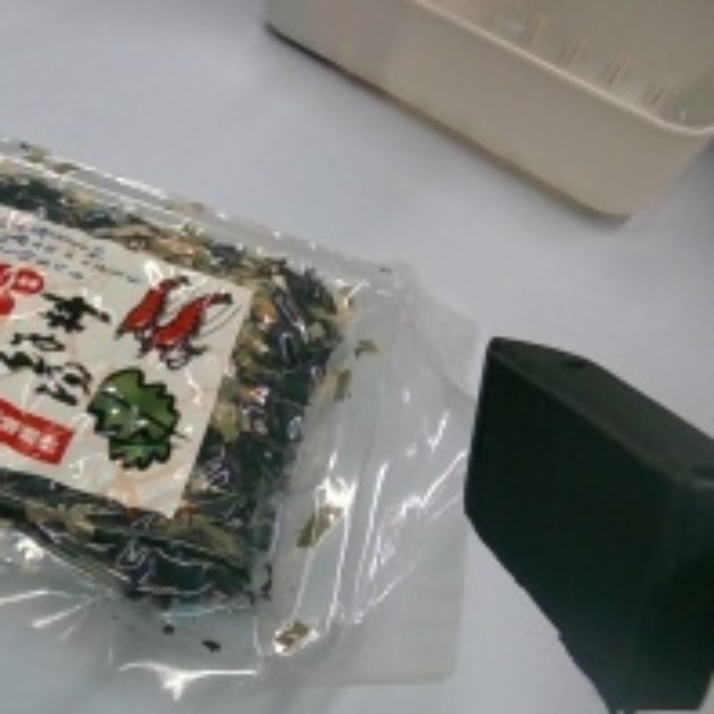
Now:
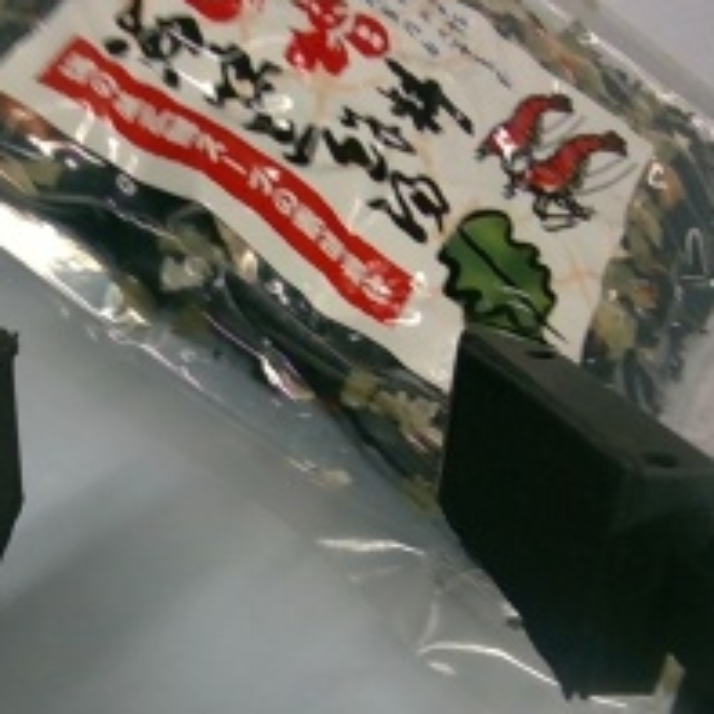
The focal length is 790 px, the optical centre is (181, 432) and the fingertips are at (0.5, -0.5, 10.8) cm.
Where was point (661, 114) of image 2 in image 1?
[263, 266]
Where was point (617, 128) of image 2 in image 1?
[224, 286]
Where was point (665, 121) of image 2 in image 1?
[266, 270]
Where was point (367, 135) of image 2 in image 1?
[30, 347]
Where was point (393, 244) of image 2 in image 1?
[55, 412]
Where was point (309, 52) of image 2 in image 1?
out of view
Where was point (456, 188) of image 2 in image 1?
[97, 362]
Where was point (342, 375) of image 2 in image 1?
[20, 506]
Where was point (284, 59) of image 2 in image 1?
out of view
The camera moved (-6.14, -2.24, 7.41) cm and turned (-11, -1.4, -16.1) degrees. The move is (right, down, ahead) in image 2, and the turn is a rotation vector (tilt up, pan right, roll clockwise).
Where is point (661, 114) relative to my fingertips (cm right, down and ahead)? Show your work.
Same point in image 1: (263, 266)
Lens distortion: small
Without the rotation = (263, 266) rotated by (11, 1.4, 16.1) degrees = (355, 135)
Parallax in x = 355 - 661 = -306 px
Pixels from centre = 355 - 181 = 174 px
Depth = (focal length * move right - pixels from centre * move ahead) / parallax = (790 * (-6.14) - 174 * 7.41) / (-306) = (-4850.6 - 1289.34) / (-306) = -6139.94 / (-306) = 20.1 cm
Right of the camera ~ 12.4 cm
Down from the camera ~ -8.2 cm
From the fingertips = (right, down, depth) - fingertips = (12.4, -8.2, 20.1) - (0.5, -0.5, 10.8) = (11.9, -7.7, 9.3) cm
Is that point where the fingertips would close? no
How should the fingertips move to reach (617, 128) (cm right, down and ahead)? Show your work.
Same point in image 1: (224, 286)
Lens distortion: small
Without the rotation = (224, 286) rotated by (11, 1.4, 16.1) degrees = (309, 145)
Parallax in x = 309 - 617 = -308 px
Pixels from centre = 309 - 181 = 128 px
Depth = (focal length * move right - pixels from centre * move ahead) / parallax = (790 * (-6.14) - 128 * 7.41) / (-308) = (-4850.6 - 948.48) / (-308) = -5799.08 / (-308) = 18.8 cm
Right of the camera = (x - centre x) * depth / focal length = (617 - 181) * 18.8 / 790 = 10.4 cm
Down from the camera = (y - centre y) * depth / focal length = (128 - 432) * 18.8 / 790 = -7.2 cm
From the fingertips = (right, down, depth) - fingertips = (10.4, -7.2, 18.8) - (0.5, -0.5, 10.8) = (9.9, -6.7, 8.0) cm
Is that point where the fingertips would close? no
